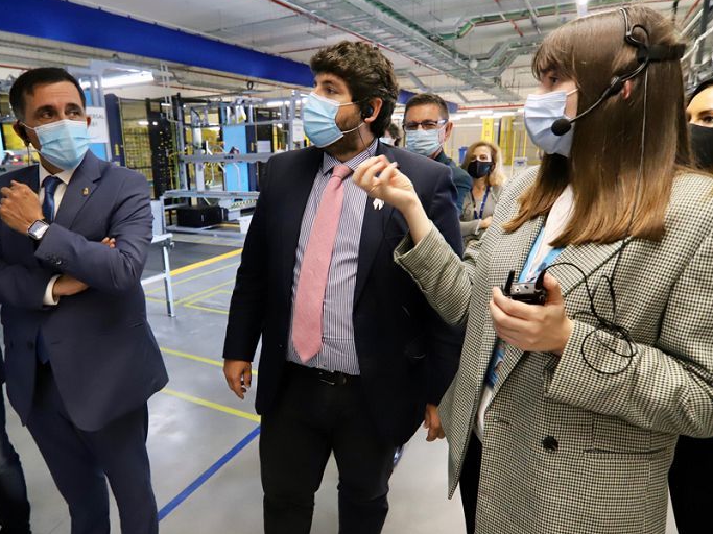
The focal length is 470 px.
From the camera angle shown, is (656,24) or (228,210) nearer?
(656,24)

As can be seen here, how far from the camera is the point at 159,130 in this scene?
40.6 ft

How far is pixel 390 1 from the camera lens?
26.9 feet

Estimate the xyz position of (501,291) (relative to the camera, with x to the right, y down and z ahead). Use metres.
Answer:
(0.27, 0.05, 0.93)

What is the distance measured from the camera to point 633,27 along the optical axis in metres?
1.01

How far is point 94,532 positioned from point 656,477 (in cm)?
204

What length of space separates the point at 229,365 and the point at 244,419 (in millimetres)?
1769

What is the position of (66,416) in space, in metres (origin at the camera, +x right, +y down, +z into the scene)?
(-1.11, 0.57, 1.65)

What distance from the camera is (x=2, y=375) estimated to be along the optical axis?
1.87 m

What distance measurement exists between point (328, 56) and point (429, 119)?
1.74 m

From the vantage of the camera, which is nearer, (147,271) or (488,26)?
(147,271)

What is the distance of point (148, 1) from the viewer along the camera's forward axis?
24.0ft

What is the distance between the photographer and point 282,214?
164cm

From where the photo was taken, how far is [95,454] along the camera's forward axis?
1709 mm

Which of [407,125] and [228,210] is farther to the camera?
[228,210]

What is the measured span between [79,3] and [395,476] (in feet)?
26.0

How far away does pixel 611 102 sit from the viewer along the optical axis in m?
1.03

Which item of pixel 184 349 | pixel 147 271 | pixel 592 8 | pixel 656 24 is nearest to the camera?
pixel 656 24

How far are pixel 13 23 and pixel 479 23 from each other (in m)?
8.24

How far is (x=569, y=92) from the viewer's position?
1.07 m

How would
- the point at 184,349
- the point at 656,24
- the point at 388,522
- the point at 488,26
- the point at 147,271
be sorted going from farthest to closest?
the point at 488,26 > the point at 147,271 > the point at 184,349 > the point at 388,522 > the point at 656,24

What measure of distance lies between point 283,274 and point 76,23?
6673mm

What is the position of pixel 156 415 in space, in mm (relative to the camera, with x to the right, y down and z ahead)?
(-1521, 1123, 3360)
